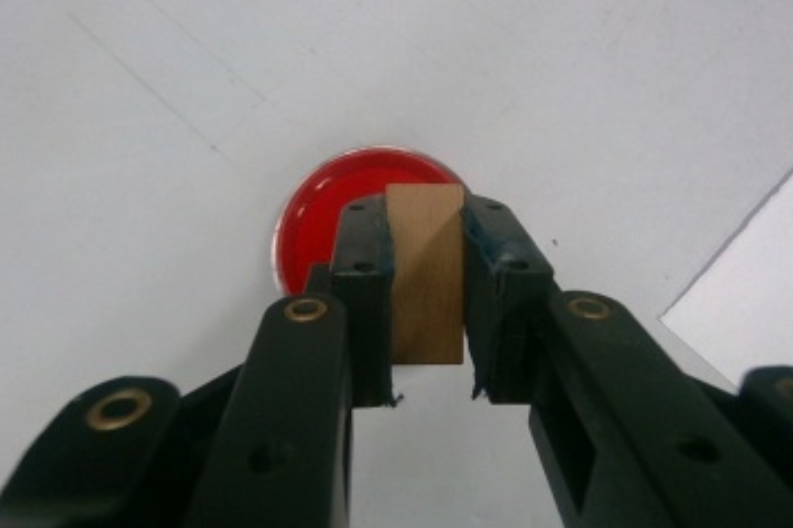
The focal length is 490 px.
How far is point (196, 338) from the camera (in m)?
0.195
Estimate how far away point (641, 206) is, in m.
0.189
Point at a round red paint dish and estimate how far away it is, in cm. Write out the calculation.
Position in the image: (355, 175)
Endpoints: (274, 254), (418, 155)
Size in pixels = sqrt((418 - 274)**2 + (254 - 155)**2) = 175 px
Actual size ~ 6.6 cm
Depth = focal length * actual size / size in pixels = 490 * 6.6 / 175 = 18.5 cm
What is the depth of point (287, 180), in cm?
20.3
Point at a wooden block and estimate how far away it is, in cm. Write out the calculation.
Position in the image: (424, 206)
Endpoints: (424, 186), (424, 363)
Size in pixels = 363 - 186 = 177 px
Actual size ~ 3.8 cm
Depth = focal length * actual size / size in pixels = 490 * 3.8 / 177 = 10.5 cm
